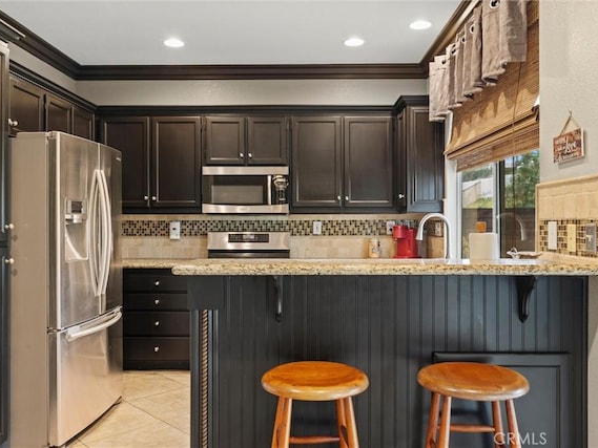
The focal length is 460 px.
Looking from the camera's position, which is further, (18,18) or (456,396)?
(18,18)

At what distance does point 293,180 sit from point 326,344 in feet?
8.13

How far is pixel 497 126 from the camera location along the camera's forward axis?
258cm

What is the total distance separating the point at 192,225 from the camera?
176 inches

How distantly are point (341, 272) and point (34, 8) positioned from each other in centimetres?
288

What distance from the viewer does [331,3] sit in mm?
2951

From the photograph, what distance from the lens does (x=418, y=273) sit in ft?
5.10

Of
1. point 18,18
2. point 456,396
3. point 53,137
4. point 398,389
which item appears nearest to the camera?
point 456,396

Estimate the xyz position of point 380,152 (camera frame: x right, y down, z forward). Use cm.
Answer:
(74, -64, 410)

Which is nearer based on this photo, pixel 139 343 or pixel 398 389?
pixel 398 389

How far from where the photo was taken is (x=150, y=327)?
396 cm

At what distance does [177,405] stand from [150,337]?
34.1 inches

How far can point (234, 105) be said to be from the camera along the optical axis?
13.6 ft

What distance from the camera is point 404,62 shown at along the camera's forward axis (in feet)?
13.4

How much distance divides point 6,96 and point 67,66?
1852 mm

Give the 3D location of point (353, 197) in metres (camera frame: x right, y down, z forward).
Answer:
(0.49, -0.24, 4.10)

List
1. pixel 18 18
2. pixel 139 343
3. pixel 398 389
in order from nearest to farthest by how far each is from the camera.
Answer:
pixel 398 389 < pixel 18 18 < pixel 139 343

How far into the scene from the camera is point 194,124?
415 centimetres

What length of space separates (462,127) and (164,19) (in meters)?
2.22

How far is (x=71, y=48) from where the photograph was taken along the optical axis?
12.4ft

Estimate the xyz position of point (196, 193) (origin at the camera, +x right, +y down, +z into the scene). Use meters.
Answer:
(-0.93, -0.28, 4.14)

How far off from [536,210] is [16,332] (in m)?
2.74

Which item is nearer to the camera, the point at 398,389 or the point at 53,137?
the point at 398,389
